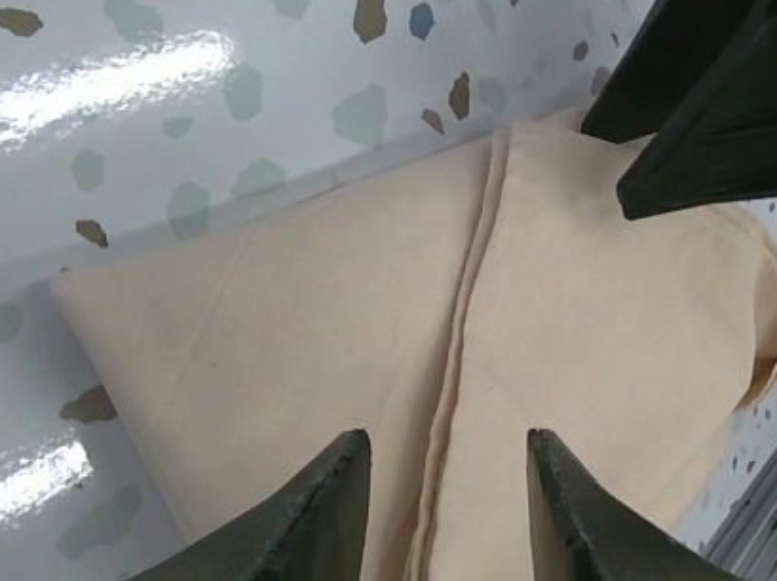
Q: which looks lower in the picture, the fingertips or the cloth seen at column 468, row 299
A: the fingertips
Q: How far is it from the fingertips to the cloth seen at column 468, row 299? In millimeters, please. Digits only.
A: 102
